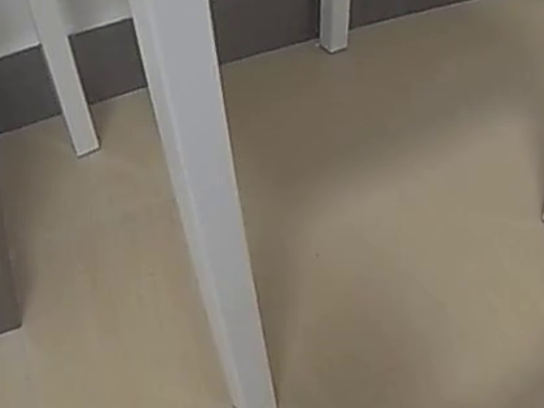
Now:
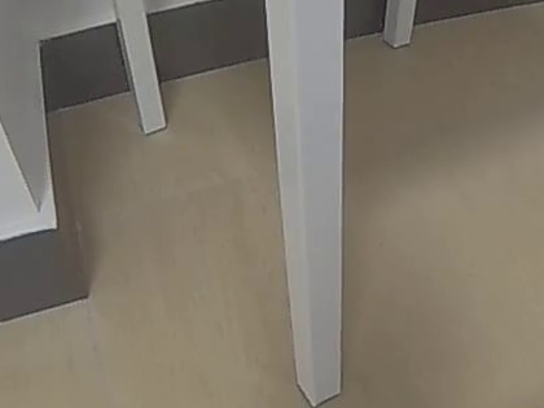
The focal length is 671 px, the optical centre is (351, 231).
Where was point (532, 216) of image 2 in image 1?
[475, 216]
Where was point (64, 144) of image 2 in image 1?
out of view
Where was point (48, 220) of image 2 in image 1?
out of view
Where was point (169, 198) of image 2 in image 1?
[101, 220]
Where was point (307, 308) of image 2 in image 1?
[223, 326]
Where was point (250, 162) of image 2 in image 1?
hidden
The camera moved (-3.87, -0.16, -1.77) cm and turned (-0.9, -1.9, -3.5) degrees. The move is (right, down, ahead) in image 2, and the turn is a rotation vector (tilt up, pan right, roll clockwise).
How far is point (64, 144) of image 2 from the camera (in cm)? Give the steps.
Match in image 1: out of view, so can't triangulate
Estimated depth ≈ 69.7 cm
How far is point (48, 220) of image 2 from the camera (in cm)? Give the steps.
Match in image 1: out of view, so can't triangulate
Estimated depth ≈ 49.4 cm
